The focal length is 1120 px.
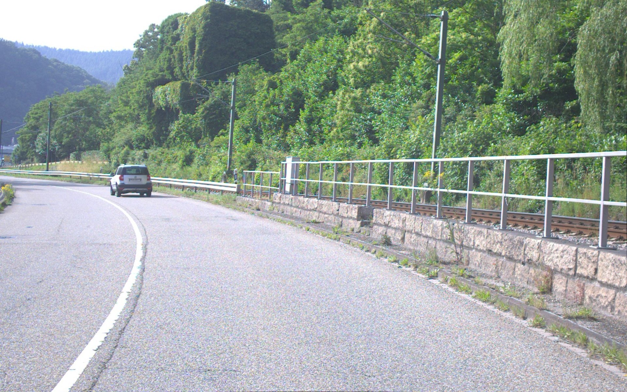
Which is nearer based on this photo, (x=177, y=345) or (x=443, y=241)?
(x=177, y=345)

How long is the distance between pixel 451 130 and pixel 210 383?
135 ft

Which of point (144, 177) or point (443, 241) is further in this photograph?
point (144, 177)

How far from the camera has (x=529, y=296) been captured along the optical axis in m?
12.9

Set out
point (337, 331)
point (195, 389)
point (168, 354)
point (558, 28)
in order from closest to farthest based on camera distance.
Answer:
1. point (195, 389)
2. point (168, 354)
3. point (337, 331)
4. point (558, 28)

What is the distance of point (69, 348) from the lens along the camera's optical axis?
972cm

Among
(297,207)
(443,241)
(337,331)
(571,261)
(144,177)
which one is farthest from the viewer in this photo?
(144,177)

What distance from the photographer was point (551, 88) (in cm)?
4089

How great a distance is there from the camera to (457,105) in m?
53.6

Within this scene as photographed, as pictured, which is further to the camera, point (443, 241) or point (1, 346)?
point (443, 241)

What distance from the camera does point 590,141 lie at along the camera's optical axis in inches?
1267

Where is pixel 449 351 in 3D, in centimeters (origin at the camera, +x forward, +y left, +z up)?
(951, -117, -135)

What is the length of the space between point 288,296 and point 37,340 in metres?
4.23

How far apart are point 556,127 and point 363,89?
1312 inches

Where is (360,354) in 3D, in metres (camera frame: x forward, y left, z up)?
(9.48, -0.41, -1.36)

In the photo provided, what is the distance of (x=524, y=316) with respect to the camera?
38.8ft

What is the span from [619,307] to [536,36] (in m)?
27.5

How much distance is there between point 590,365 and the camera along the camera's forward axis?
8.86 metres

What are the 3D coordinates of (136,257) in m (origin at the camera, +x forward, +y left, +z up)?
(19.23, 3.00, -1.12)

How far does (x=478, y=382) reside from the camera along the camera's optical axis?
8.24 m

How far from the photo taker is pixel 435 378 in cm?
841

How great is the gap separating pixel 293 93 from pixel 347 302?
64041mm

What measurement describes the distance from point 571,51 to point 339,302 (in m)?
31.7
